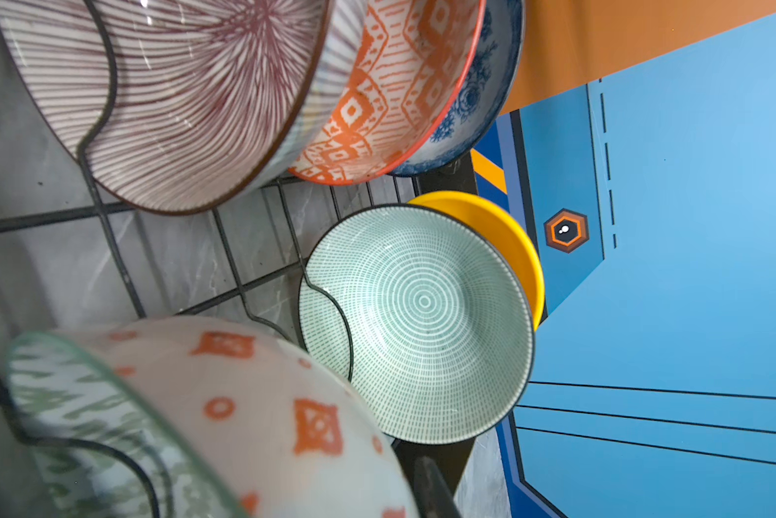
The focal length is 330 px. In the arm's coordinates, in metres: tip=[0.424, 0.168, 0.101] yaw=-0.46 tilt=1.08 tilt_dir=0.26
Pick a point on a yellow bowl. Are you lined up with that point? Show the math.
Yellow bowl: at (474, 211)
Going straight down, the gripper lands at: (209, 431)
Offset right in the picture ≈ 0.098 m
Offset up in the picture ≈ 0.103 m
Picture right, in the arm's axes = (cos(yaw), sin(yaw)) = (cos(-0.46), sin(-0.46)) = (0.896, -0.444)
Picture up, in the arm's axes = (-sin(yaw), cos(yaw)) = (0.444, 0.896)
Move = offset right · picture right + offset up · picture up = 0.098 · (0.896, -0.444) + 0.103 · (0.444, 0.896) = (0.134, 0.049) m
New position = tip + move = (0.424, 0.168) + (0.134, 0.049) = (0.558, 0.217) m
Length of the move = √(0.134² + 0.049²) = 0.143 m
Lined up (within 0.02 m)? 0.143 ≥ 0.02, so no
